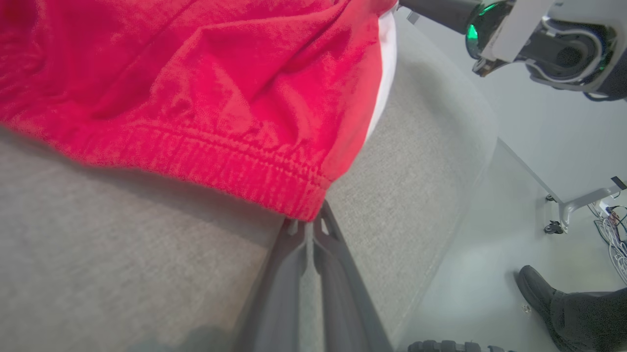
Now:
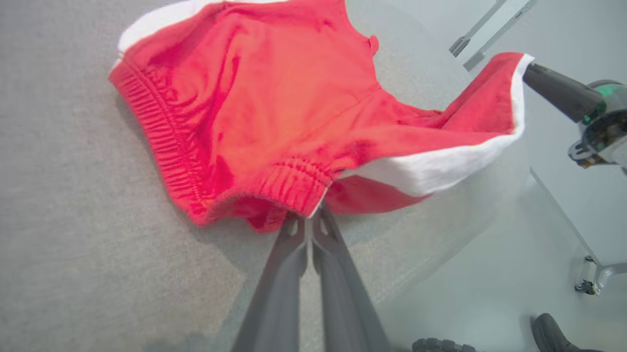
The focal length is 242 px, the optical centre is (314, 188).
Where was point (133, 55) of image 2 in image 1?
out of view
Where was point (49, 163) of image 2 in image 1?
out of view
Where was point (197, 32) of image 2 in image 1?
out of view
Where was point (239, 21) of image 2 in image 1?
out of view
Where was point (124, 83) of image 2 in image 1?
out of view
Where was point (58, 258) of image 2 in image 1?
out of view
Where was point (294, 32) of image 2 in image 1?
out of view
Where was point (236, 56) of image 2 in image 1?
out of view
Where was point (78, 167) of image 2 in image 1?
out of view
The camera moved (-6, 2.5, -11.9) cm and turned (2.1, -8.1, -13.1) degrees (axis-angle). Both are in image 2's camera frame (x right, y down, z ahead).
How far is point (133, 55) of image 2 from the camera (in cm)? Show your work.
Match in image 1: out of view, so can't triangulate
Estimated depth ~ 13.8 cm
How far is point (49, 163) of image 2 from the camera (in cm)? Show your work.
Match in image 1: out of view, so can't triangulate
Estimated depth ~ 12.2 cm
